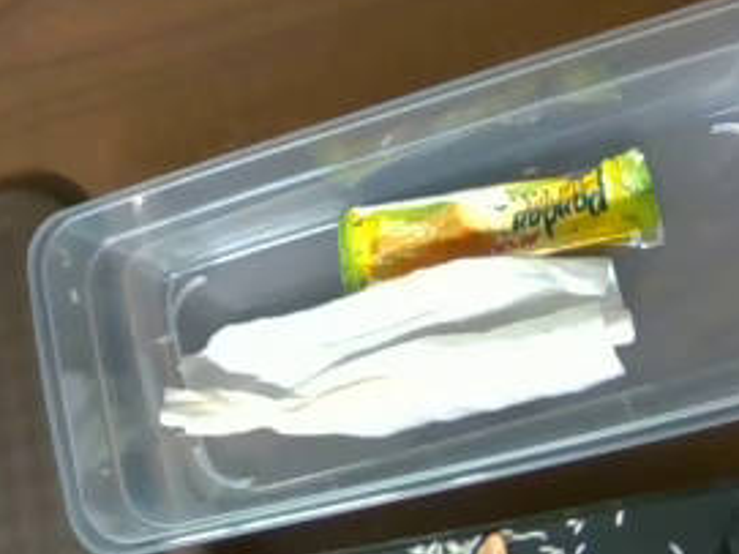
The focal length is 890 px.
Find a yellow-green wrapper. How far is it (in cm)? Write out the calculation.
Pixel: (497, 222)
Opposite edges: (339, 244), (652, 196)
Apparent span = √((652 − 339)² + (244 − 196)²) = 317 px
Actual span ≈ 13.0 cm
Distance from the camera = focal length × actual span / apparent span = 890 × 13.0 / 317 = 36.5 cm
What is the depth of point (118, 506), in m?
0.36
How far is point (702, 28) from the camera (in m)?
0.32
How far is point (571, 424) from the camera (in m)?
0.36
